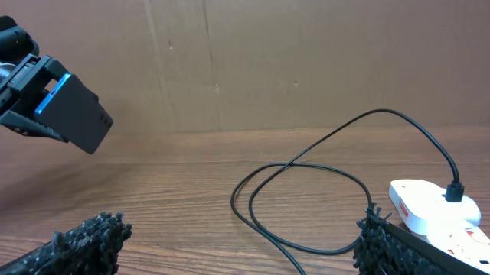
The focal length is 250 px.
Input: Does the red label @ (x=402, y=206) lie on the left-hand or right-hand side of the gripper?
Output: Right.
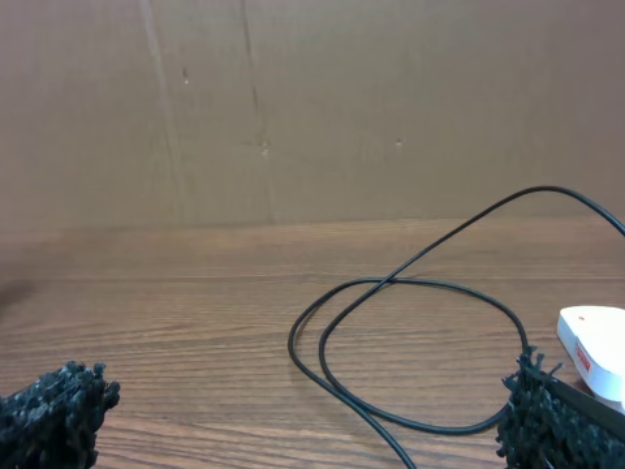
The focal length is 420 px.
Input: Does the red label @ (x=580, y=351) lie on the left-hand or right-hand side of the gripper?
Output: Right.
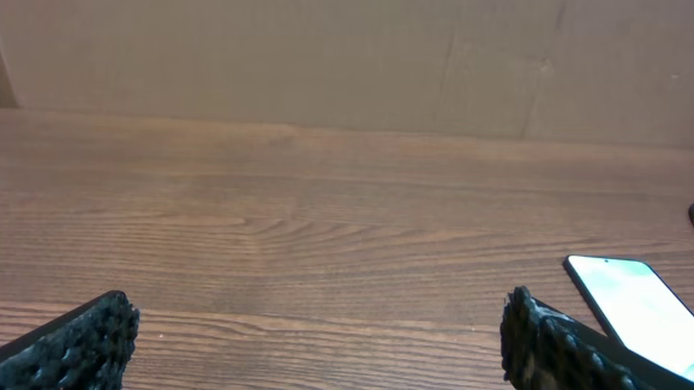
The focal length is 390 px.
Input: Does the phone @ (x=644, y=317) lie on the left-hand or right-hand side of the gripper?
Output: Right.
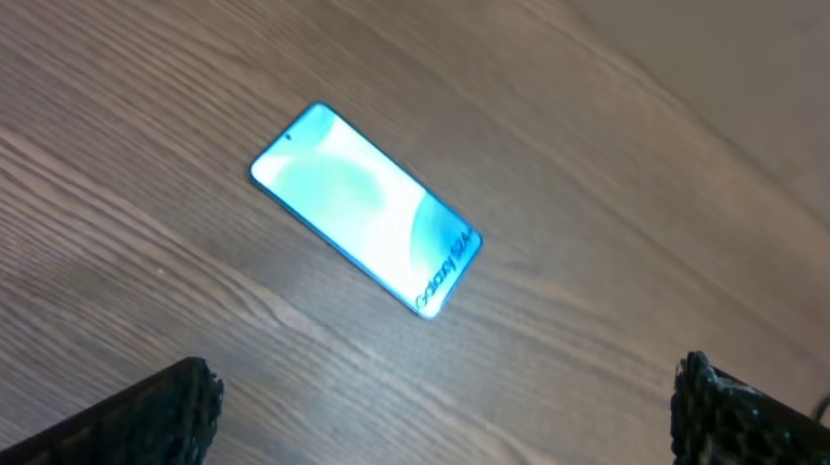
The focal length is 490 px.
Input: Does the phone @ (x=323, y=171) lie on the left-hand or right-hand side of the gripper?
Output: Left.
